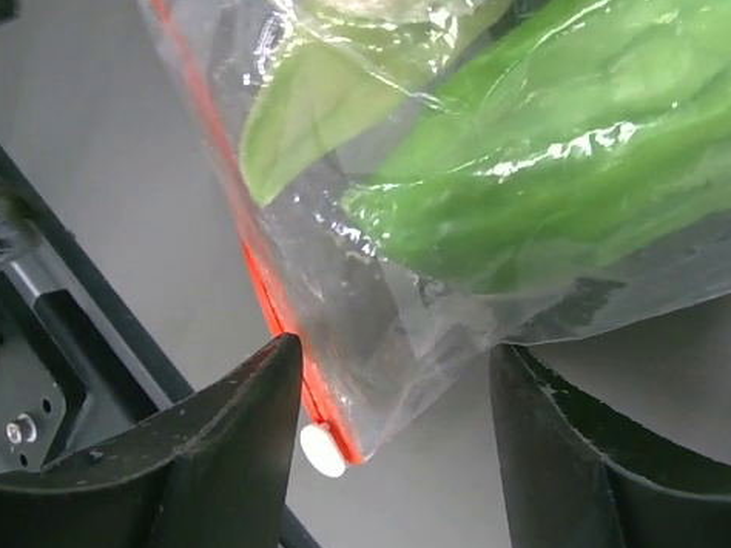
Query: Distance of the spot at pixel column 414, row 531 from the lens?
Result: 0.18 meters
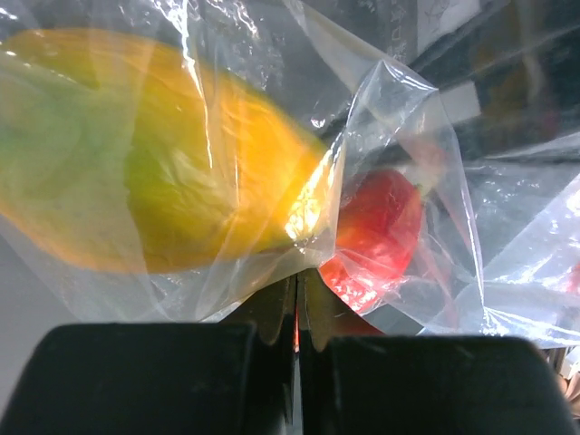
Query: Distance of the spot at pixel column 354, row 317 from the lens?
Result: 0.09 meters
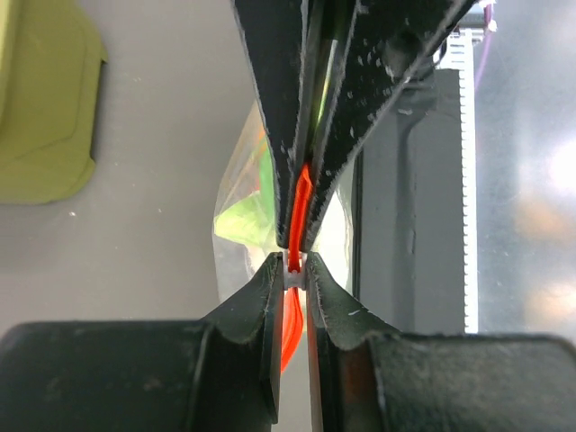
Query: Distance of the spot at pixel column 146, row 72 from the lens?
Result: 0.43 meters
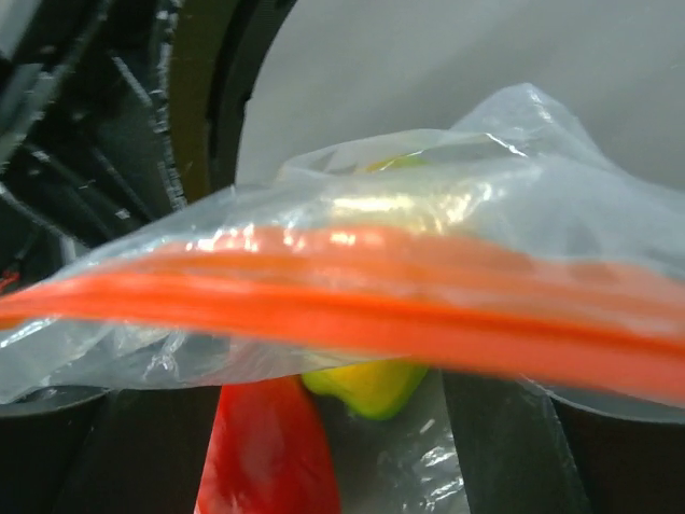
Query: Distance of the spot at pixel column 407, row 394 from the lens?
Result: 0.18 meters
